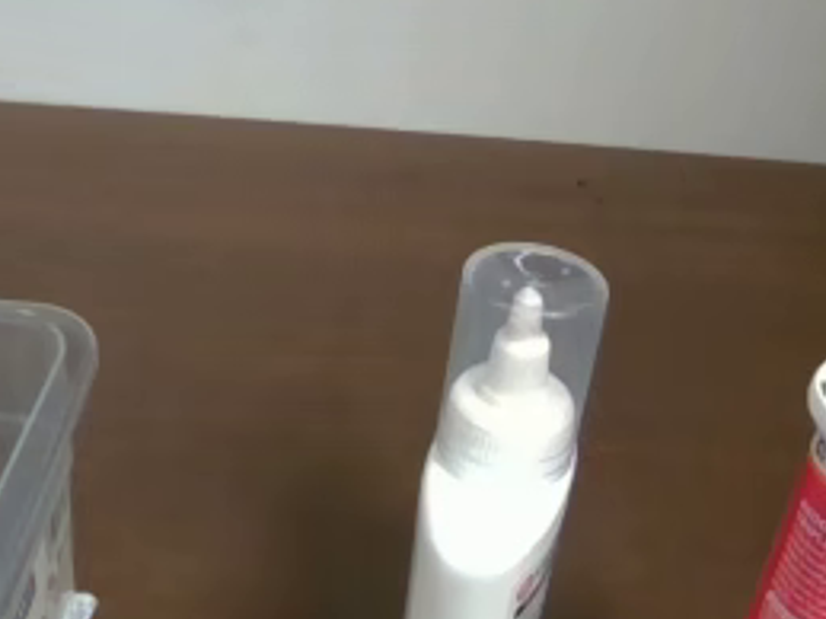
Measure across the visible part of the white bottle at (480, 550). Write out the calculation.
Physical size ≈ 2.9 cm
Endpoints: (416, 536), (547, 565)
Apparent size = √((547 − 416)² + (565 − 536)²) = 134 px
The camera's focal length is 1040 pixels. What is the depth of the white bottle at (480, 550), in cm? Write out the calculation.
Distance from the camera = focal length × physical size ÷ apparent size = 1040 × 2.9 ÷ 134 = 22.5 cm
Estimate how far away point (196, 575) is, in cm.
31.7
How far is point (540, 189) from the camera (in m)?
0.573
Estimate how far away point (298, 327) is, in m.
0.440
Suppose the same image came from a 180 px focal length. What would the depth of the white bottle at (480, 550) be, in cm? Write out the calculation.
Distance from the camera = focal length × physical size ÷ apparent size = 180 × 2.9 ÷ 134 = 3.9 cm
